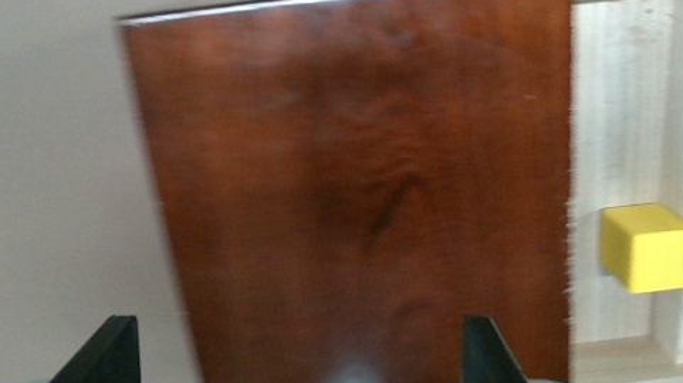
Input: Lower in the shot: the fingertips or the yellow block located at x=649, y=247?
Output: the fingertips
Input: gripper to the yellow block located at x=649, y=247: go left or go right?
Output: right
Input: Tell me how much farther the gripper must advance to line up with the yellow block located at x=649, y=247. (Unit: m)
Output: 0.228
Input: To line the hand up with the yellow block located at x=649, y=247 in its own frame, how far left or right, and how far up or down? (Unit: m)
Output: right: 0.238; down: 0.043
